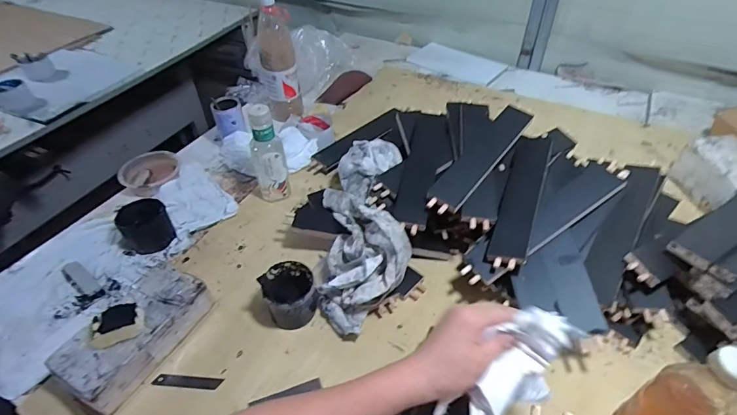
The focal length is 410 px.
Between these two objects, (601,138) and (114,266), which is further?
(601,138)

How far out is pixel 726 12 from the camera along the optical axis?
107.7 centimetres

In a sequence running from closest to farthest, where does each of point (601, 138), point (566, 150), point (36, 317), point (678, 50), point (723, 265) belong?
point (723, 265) → point (36, 317) → point (566, 150) → point (601, 138) → point (678, 50)

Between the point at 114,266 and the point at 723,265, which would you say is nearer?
the point at 723,265

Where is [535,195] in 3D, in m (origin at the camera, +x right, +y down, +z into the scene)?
(0.273, -0.020, 0.679)

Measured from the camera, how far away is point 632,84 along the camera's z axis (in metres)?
1.217

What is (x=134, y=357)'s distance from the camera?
549mm

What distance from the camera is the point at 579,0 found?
1162 millimetres

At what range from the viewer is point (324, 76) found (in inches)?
47.52

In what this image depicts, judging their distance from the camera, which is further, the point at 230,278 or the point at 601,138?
the point at 601,138

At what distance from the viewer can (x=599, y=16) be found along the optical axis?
117.0 centimetres

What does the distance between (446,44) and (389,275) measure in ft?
3.789

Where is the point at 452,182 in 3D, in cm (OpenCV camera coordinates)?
(14.0, -4.2, 69.2)

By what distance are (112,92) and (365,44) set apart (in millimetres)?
814

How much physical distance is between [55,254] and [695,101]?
1548 mm

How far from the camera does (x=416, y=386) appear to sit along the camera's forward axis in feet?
1.219

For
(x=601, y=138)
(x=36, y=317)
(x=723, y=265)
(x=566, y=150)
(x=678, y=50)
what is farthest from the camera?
(x=678, y=50)

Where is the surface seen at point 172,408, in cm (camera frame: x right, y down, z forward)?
(-26.7, 27.4, 56.5)

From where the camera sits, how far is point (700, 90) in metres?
1.153

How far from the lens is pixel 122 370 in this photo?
0.539 meters

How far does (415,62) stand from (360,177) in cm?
70.6

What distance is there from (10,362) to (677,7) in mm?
1626

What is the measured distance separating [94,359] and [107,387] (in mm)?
43
